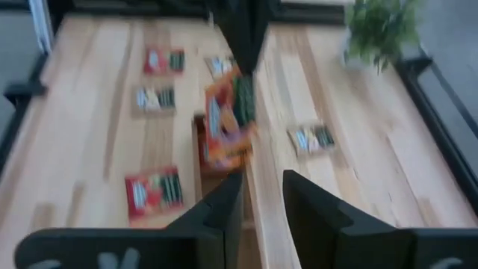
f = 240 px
The approach depth from the fingertips to the red packet at 227,122 is about 0.079 m.
The lateral correction needed for the red packet at 227,122 is to the left.
